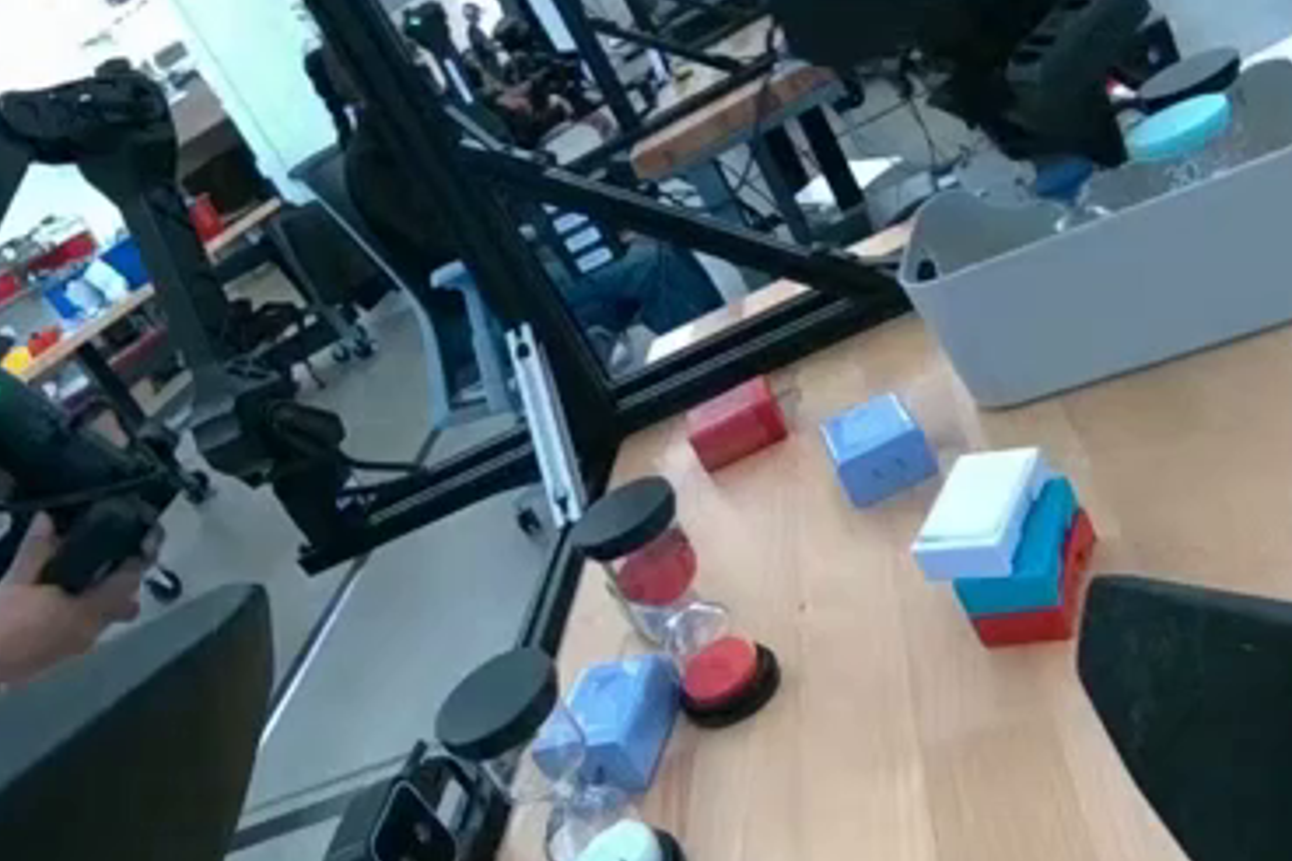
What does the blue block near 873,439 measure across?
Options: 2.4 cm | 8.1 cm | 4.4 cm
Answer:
4.4 cm
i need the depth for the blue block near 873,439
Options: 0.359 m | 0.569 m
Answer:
0.569 m
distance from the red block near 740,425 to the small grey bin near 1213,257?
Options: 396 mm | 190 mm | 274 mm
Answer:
274 mm
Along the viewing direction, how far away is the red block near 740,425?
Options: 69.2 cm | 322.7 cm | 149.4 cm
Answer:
69.2 cm
